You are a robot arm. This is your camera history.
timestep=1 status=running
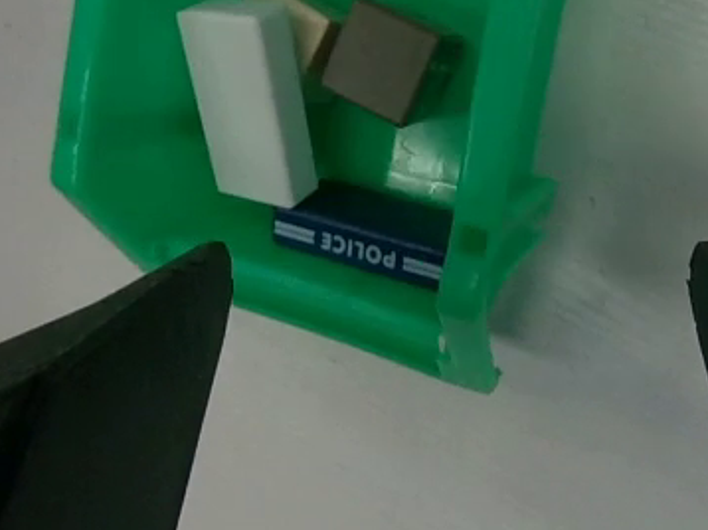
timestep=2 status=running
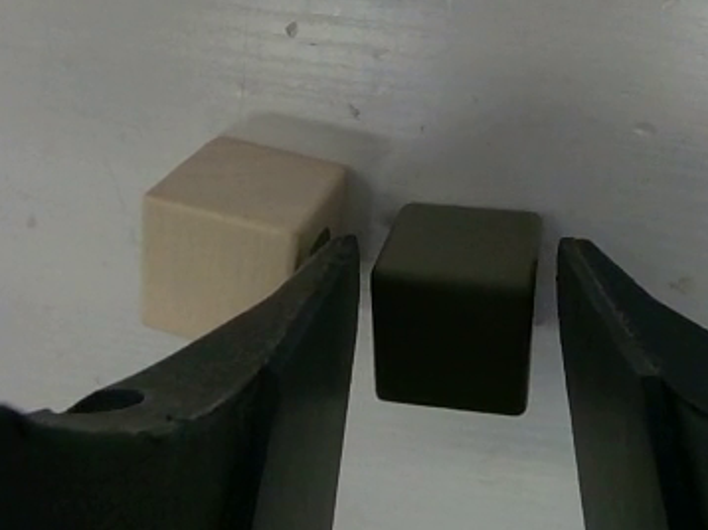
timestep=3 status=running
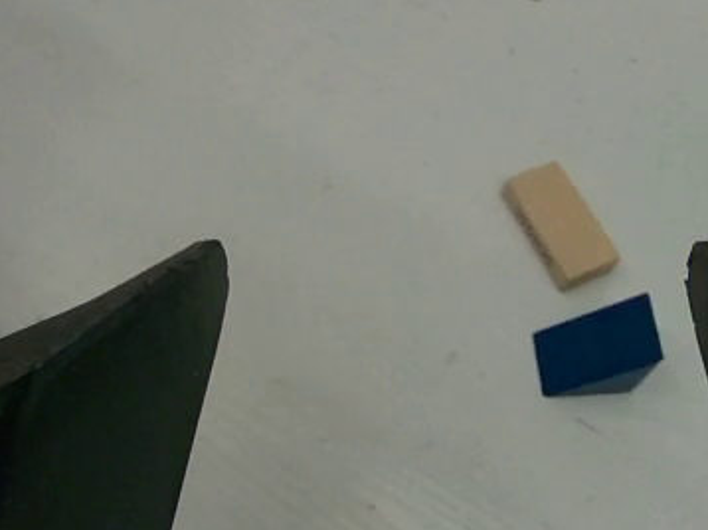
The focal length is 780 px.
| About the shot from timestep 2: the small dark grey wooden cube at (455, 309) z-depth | 133 millimeters |
